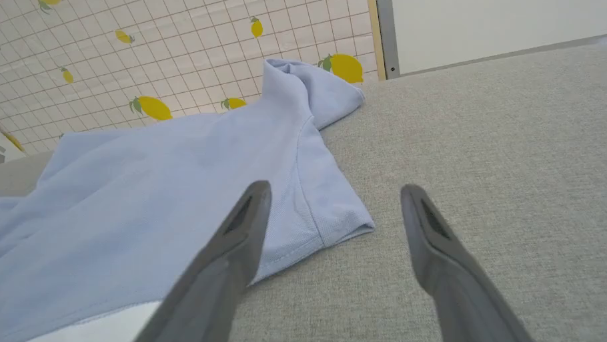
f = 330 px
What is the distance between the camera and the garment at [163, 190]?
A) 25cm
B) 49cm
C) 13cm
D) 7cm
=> A
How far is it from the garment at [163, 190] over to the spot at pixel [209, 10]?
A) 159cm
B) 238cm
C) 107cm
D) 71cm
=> D
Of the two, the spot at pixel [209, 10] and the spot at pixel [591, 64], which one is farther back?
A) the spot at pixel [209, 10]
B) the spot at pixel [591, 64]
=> A
